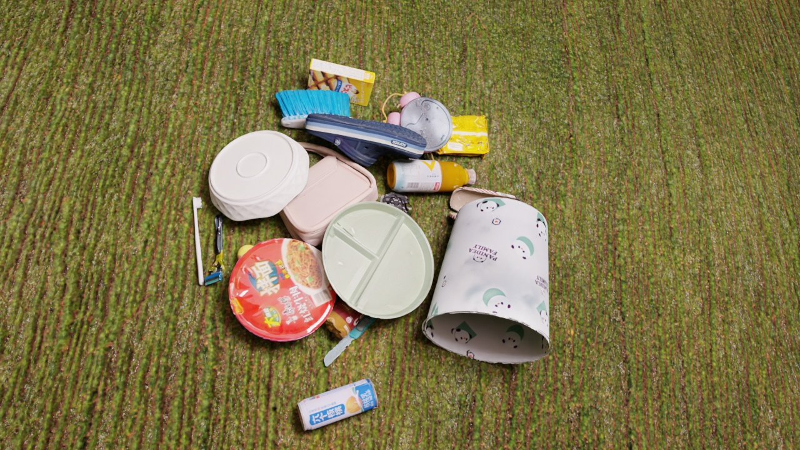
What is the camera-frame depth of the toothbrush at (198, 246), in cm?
108.8
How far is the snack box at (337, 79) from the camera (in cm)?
125.2
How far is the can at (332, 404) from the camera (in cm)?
100.8
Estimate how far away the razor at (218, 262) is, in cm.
108.7
